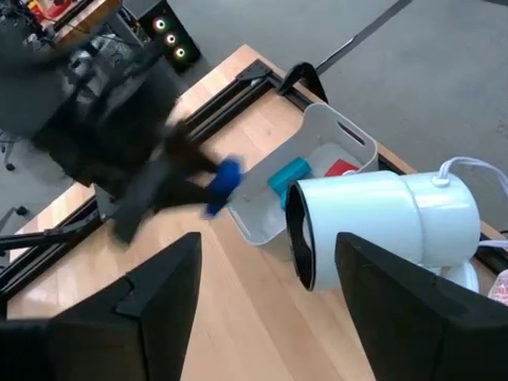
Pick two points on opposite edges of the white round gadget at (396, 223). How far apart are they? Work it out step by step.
True size ≈ 16.5 cm
Edge pixels: (290, 237), (477, 214)
Size in the image = √((477 − 290)² + (237 − 214)²) = 188 px
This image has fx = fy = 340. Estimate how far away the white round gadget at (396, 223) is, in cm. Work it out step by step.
Distance from the camera = focal length × true size / size in the image = 340 × 16.5 / 188 = 29.8 cm
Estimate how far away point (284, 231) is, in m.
0.403
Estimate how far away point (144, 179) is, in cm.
26.1
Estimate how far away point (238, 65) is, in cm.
76.5
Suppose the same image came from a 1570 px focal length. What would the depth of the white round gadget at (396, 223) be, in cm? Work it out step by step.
Distance from the camera = focal length × true size / size in the image = 1570 × 16.5 / 188 = 137.8 cm
